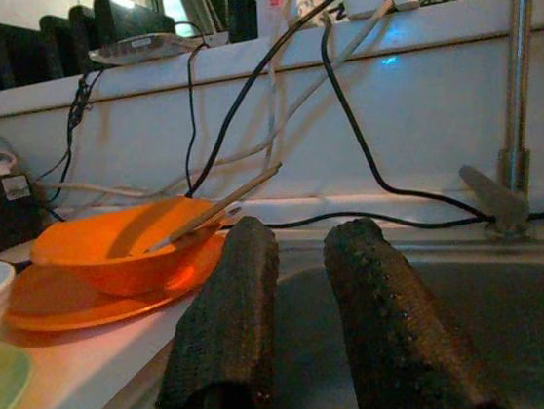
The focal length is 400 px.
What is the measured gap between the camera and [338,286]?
0.285 feet

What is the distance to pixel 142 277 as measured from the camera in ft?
1.13

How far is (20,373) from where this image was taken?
9.75 inches

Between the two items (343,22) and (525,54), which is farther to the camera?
(343,22)

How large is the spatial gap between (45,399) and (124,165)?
0.39 metres

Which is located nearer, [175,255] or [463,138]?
[175,255]

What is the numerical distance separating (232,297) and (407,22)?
41.3cm

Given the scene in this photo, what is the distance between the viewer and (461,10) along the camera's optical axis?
15.08 inches

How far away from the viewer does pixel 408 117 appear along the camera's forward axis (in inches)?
17.05

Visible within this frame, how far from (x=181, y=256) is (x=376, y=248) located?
28.6 cm

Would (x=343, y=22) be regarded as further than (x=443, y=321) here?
Yes

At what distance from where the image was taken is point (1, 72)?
2.157 ft

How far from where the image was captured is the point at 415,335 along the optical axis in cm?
6.0

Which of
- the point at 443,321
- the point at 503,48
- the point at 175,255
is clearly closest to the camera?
the point at 443,321

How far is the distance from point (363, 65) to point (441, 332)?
42.3 cm

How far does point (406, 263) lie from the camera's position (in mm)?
78

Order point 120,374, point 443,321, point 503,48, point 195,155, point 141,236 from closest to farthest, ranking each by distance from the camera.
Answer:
point 443,321 → point 120,374 → point 503,48 → point 141,236 → point 195,155

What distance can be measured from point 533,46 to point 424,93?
0.350 ft

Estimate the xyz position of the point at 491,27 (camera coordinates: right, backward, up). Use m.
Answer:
(0.214, -0.379, 0.172)

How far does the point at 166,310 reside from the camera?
34.5cm

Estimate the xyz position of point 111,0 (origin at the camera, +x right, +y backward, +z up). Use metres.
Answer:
(-0.237, -0.578, 0.302)

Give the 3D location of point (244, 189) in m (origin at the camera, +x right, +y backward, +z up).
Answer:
(-0.021, -0.293, 0.011)

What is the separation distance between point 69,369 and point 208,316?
0.892 feet
